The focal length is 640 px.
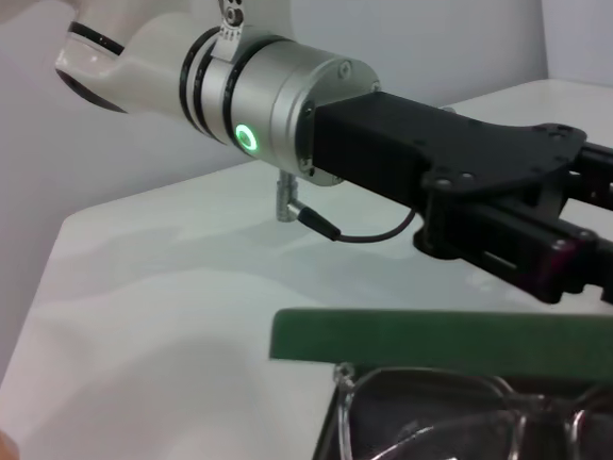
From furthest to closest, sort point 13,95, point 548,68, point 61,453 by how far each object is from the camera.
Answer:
point 548,68 > point 13,95 > point 61,453

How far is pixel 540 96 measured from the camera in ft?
2.352

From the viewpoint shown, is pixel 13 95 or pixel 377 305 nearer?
pixel 377 305

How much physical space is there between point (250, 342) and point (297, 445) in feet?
0.332

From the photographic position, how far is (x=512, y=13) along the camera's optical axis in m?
0.739

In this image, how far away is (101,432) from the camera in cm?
32.1

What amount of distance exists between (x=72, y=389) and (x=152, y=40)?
202 millimetres

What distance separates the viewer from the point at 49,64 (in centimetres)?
63.0

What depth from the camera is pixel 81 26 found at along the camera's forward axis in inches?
12.14

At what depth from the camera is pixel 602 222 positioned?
0.397 meters

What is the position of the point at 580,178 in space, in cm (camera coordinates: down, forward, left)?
(-1.5, 18.5, -7.9)

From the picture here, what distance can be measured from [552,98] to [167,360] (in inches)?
20.51

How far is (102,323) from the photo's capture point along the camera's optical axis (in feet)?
1.435

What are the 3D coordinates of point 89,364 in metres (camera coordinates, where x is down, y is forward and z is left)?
(0.080, 0.389, 0.128)

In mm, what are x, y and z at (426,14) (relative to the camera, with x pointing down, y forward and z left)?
(-239, 713, -133)

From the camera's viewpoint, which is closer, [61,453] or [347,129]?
[347,129]

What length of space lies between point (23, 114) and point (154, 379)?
391mm

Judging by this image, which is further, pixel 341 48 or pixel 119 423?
pixel 341 48

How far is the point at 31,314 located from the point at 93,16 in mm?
255

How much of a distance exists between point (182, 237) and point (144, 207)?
0.393 ft

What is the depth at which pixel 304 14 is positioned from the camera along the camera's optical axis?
67.8 cm

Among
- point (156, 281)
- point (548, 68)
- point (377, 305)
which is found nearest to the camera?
point (377, 305)

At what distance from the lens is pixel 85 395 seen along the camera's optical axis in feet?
1.173
